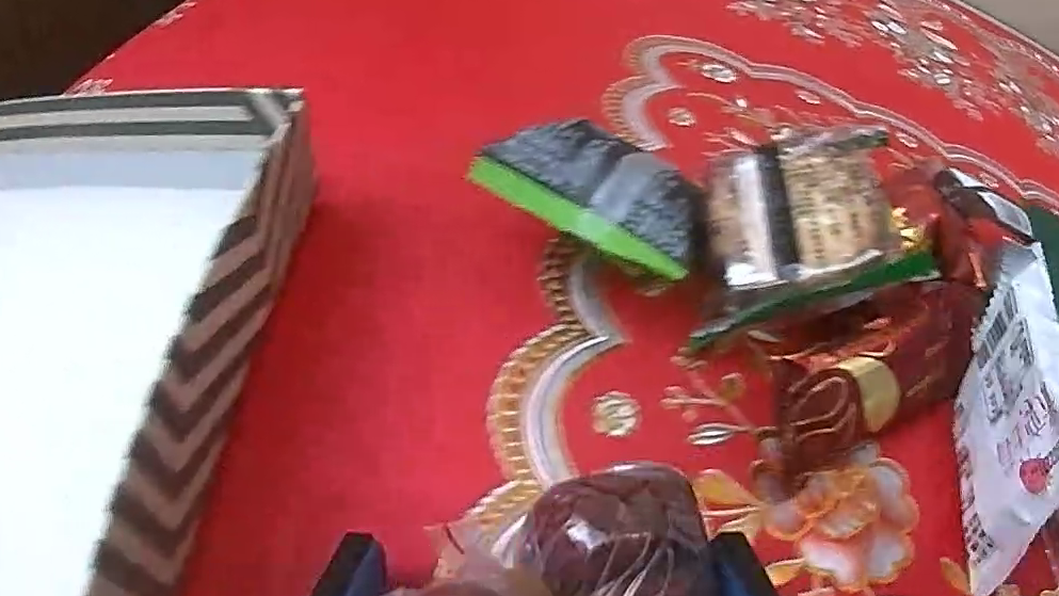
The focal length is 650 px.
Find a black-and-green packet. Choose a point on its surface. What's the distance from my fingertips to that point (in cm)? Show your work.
Where the fingertips would meet: pixel (537, 545), depth: about 13.1 cm
Black-and-green packet: pixel (594, 196), depth: about 15.4 cm
Ahead = object depth - fingertip depth = 15.4 - 13.1 = 2.3 cm
Right of the fingertips: about 1.4 cm
Down from the fingertips: about -7.8 cm
Distance = sqrt(ahead^2 + right^2 + down^2) = sqrt(2.3^2 + 1.4^2 + (-7.8)^2) = 8.3 cm
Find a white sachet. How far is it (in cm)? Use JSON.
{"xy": [1019, 432], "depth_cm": 12.5}
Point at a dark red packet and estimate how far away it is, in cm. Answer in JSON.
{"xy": [849, 388], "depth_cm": 14.3}
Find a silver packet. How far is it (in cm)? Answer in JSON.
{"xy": [805, 219], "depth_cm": 15.2}
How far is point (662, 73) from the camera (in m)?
0.246
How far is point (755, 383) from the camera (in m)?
0.164
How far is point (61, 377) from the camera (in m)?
0.134
